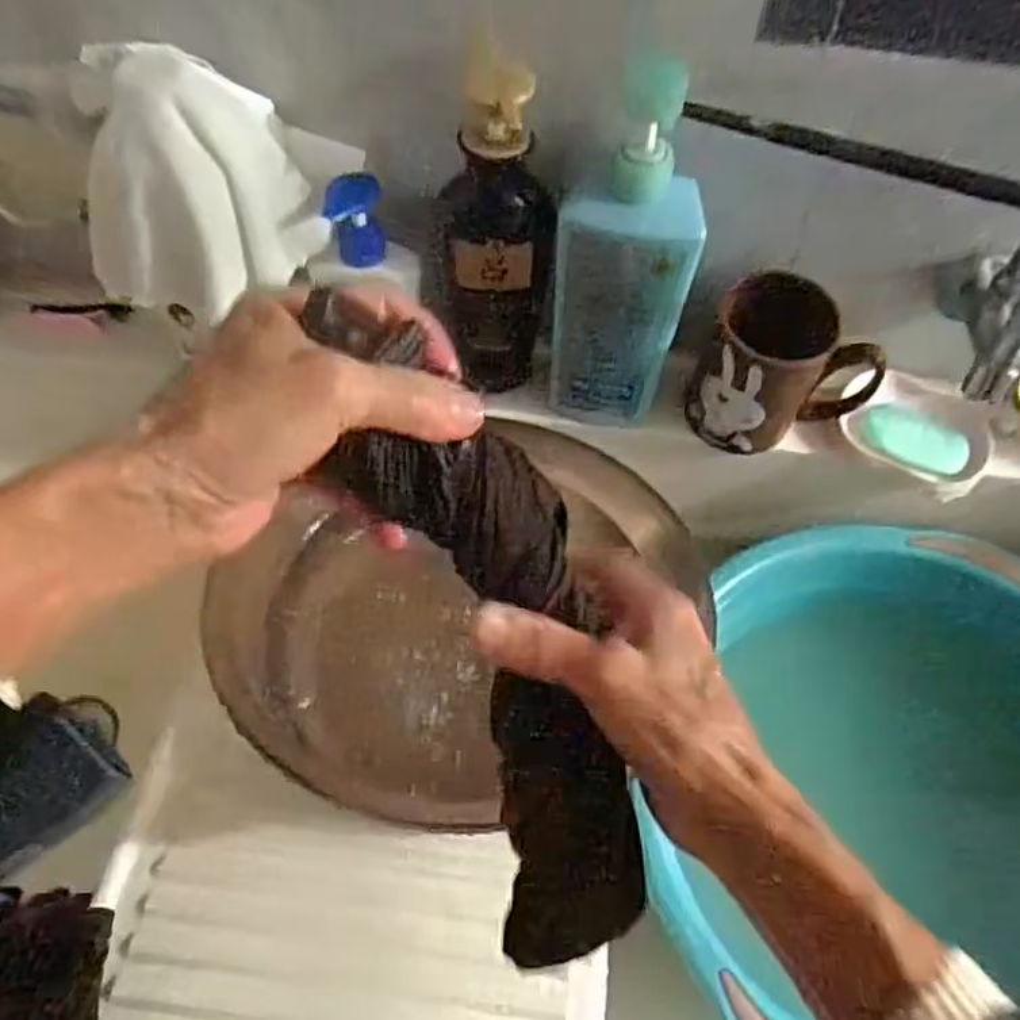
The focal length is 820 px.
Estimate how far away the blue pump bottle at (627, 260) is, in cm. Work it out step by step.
Edge pixels: (642, 55), (622, 421)
Real size ≈ 22.8 cm
Size in pixels = √((642 - 622)² + (421 - 55)²) = 367 px
Distance from the camera = focal length × real size / size in pixels = 820 × 22.8 / 367 = 50.9 cm
